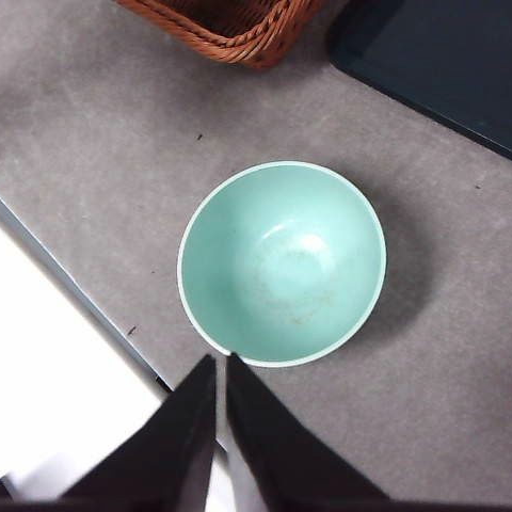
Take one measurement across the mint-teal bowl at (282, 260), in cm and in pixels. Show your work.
True size ≈ 11.9 cm
Edges: (178, 264), (385, 264)
Size in pixels = 385 − 178 = 207 px
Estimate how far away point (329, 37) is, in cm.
35.4
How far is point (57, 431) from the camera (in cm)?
35.1
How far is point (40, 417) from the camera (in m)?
0.359
